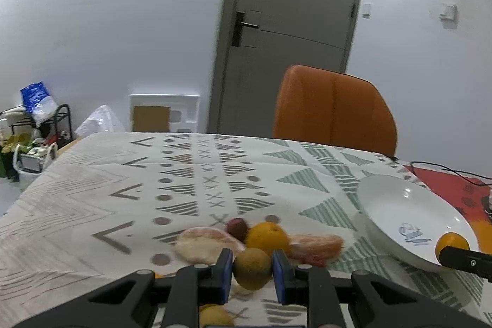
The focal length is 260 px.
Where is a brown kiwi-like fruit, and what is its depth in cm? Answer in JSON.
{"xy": [252, 267], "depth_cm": 12.6}
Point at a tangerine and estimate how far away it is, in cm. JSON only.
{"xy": [451, 243], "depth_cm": 18.9}
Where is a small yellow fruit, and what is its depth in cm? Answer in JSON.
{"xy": [216, 314], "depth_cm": 17.3}
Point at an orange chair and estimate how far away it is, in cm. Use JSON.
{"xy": [333, 108], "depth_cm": 81.2}
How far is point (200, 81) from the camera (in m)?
1.53
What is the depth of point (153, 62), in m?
1.41
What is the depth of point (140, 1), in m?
1.16
